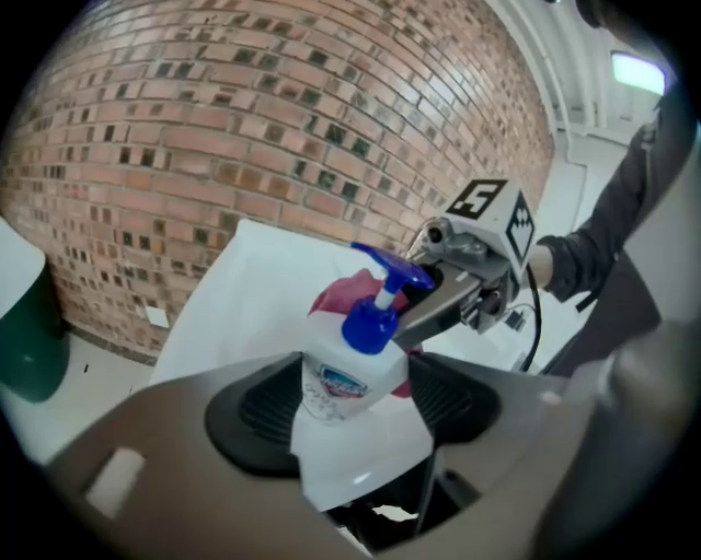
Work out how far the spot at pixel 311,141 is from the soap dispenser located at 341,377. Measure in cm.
48.7 centimetres
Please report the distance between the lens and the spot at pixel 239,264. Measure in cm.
29.2 centimetres
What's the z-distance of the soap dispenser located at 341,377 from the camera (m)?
0.095 metres
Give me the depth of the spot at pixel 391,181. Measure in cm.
47.1 centimetres
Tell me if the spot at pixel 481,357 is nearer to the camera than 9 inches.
Nope
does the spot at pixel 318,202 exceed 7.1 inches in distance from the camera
Yep
